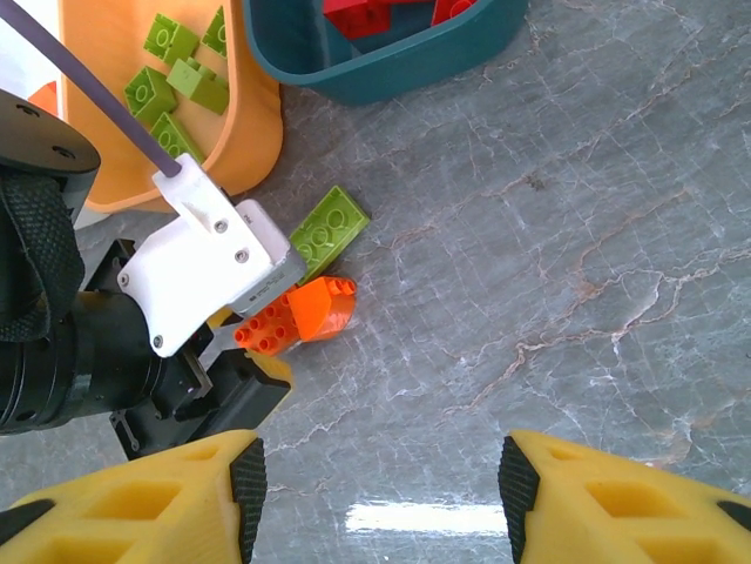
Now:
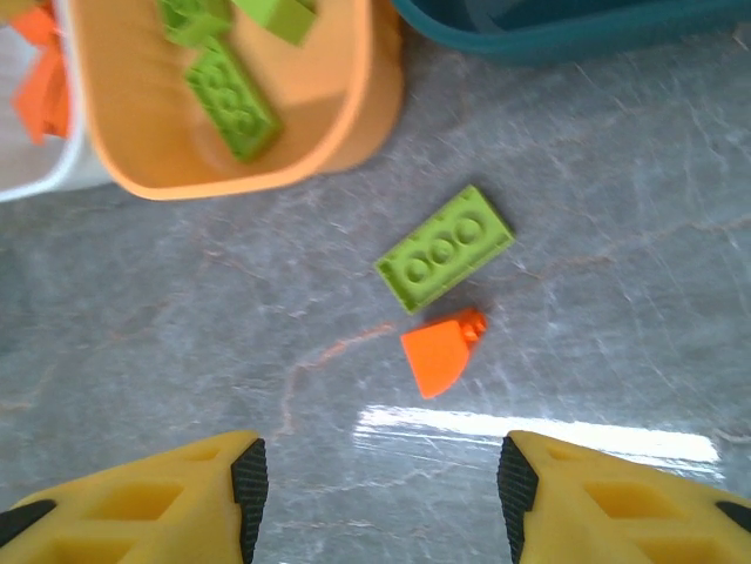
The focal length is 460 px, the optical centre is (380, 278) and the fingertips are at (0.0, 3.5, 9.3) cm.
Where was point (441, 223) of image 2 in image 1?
[319, 216]
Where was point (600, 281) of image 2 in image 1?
[429, 243]
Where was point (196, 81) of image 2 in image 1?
[152, 142]
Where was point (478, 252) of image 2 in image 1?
[344, 232]
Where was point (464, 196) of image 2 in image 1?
[332, 195]
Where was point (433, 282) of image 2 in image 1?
[316, 259]
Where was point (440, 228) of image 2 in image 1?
[318, 219]
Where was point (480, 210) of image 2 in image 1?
[343, 203]
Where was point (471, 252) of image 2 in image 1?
[340, 233]
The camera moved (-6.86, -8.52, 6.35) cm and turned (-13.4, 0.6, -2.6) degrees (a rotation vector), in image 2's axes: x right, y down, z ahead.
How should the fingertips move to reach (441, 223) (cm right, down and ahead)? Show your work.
Match in image 1: (319, 216)
Lens distortion: small
Corrected for the turn = (319, 216) rotated by (13.4, -0.6, 2.6) degrees = (316, 97)
Disparity in y = 97 − 223 = -126 px
Pixels from centre = 97 − 278 = -181 px
Depth = (focal length × move down − pixels from centre × move ahead) ÷ disparity = (460 × (-8.52) − (-181) × 6.35) ÷ (-126) = (-3919.2 − (-1149.35)) ÷ (-126) = -2769.85 ÷ (-126) = 22.0 cm
Right of the camera = (x − centre x) × depth ÷ focal length = (441 − 380) × 22.0 ÷ 460 = 2.9 cm
Down from the camera = (y − centre y) × depth ÷ focal length = (223 − 278) × 22.0 ÷ 460 = -2.6 cm
Offset = (right, down, depth) − fingertips = (2.9, -2.6, 22.0) − (0.0, 3.5, 9.3) = (2.9, -6.1, 12.7) cm
Would the fingertips close on that exact spot? no
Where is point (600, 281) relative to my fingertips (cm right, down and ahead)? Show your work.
Match in image 1: (429, 243)
Lens distortion: small
Corrected for the turn = (429, 243) rotated by (13.4, -0.6, 2.6) degrees = (430, 133)
Disparity in x = 430 − 600 = -170 px
Pixels from centre = 430 − 380 = 50 px
Depth = (focal length × move right − pixels from centre × move ahead) ÷ disparity = (460 × (-6.86) − 50 × 6.35) ÷ (-170) = (-3155.6 − 317.5) ÷ (-170) = -3473.1 ÷ (-170) = 20.4 cm
Right of the camera = (x − centre x) × depth ÷ focal length = (600 − 380) × 20.4 ÷ 460 = 9.8 cm
Down from the camera = (y − centre y) × depth ÷ focal length = (281 − 278) × 20.4 ÷ 460 = 0.1 cm
Offset = (right, down, depth) − fingertips = (9.8, 0.1, 20.4) − (0.0, 3.5, 9.3) = (9.8, -3.4, 11.1) cm
Would the fingertips close on that exact spot? no
